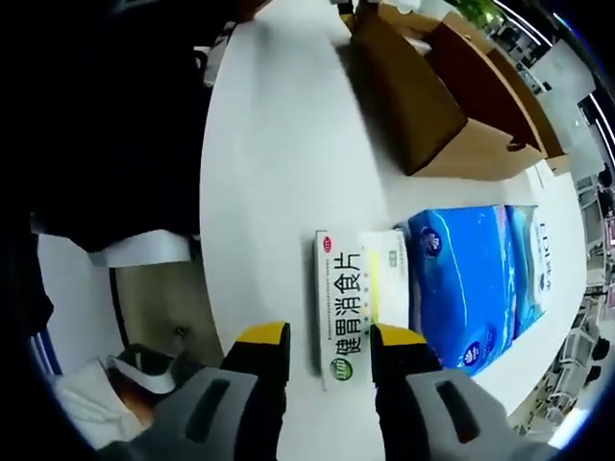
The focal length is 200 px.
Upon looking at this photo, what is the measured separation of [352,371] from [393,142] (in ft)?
0.694

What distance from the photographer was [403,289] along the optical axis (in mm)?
130

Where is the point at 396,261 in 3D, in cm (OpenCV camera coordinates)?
(5.2, 1.8, 13.3)

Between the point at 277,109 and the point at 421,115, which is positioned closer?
the point at 421,115

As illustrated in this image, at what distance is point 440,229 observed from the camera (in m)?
0.115

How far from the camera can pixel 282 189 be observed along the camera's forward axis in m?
0.167

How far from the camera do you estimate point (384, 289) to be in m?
0.129

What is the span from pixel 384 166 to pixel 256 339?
176 millimetres

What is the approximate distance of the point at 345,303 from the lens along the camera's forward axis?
0.127m

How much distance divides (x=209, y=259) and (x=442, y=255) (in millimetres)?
176

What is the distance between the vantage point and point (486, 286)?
0.107 meters

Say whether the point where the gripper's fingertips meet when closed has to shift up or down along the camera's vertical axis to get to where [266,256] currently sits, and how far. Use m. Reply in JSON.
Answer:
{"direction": "up", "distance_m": 0.038}

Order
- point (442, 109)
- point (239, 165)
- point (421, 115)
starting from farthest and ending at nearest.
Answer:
point (239, 165) > point (421, 115) > point (442, 109)

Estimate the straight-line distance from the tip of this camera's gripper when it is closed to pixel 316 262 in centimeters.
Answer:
4.0

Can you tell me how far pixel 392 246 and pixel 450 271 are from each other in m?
0.044

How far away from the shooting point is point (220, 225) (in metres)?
0.157

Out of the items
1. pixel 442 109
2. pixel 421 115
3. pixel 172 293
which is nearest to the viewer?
pixel 442 109

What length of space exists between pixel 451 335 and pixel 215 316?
0.180m

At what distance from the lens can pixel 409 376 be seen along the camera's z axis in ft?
0.186

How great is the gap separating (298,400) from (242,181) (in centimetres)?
20.4

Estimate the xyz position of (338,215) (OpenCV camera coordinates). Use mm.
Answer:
(14, -16, 167)

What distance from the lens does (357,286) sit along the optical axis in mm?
129

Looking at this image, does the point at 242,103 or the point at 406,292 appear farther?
the point at 242,103

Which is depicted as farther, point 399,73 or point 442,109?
point 399,73

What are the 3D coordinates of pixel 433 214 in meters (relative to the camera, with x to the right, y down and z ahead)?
(0.073, -0.013, 0.118)

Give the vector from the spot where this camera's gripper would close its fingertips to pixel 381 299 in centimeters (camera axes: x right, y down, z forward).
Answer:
(2.9, -1.2, 0.0)

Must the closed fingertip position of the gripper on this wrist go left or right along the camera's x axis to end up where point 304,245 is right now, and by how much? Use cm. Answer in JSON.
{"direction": "left", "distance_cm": 2.5}
